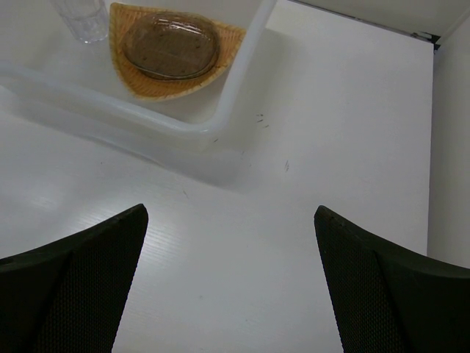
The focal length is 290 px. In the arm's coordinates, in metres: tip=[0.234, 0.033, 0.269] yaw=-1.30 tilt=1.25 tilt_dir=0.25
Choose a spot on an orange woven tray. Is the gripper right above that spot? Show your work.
Orange woven tray: at (144, 87)
Going straight down, the gripper lands at: (222, 259)
Offset right in the picture ≈ -0.129 m
Offset up in the picture ≈ 0.246 m
Picture right, in the arm's axes = (cos(yaw), sin(yaw)) = (cos(-1.30), sin(-1.30)) = (0.267, -0.964)
Picture up, in the arm's axes = (-sin(yaw), cos(yaw)) = (0.964, 0.267)
Move = offset right · picture right + offset up · picture up = -0.129 · (0.267, -0.964) + 0.246 · (0.964, 0.267) = (0.203, 0.190) m
New position = tip + move = (0.234, 0.033) + (0.203, 0.190) = (0.437, 0.223) m
Length of the move = √(0.203² + 0.190²) = 0.278 m
Lined up (within 0.02 m)? 0.278 ≥ 0.02, so no
